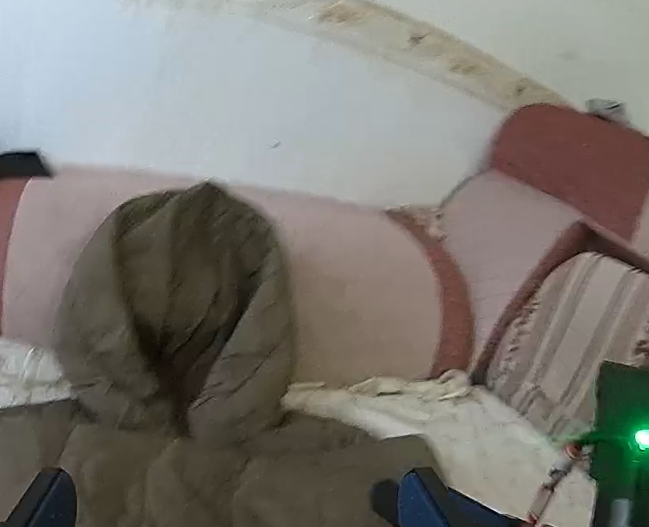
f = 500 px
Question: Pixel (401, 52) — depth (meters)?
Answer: It's about 0.907 m away.

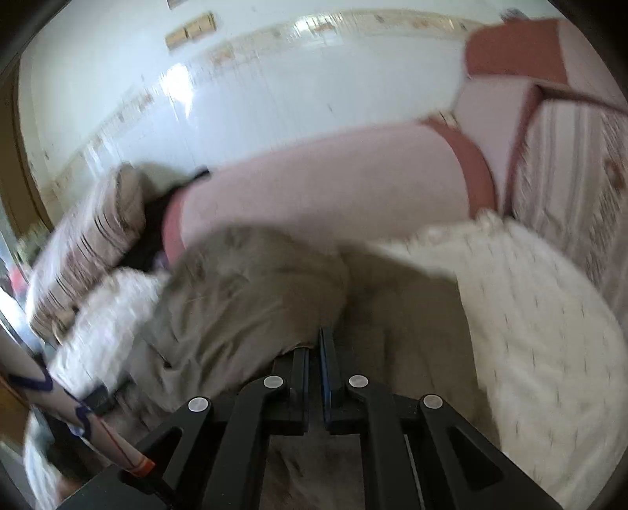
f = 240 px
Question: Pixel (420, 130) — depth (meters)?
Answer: It's about 0.464 m away.

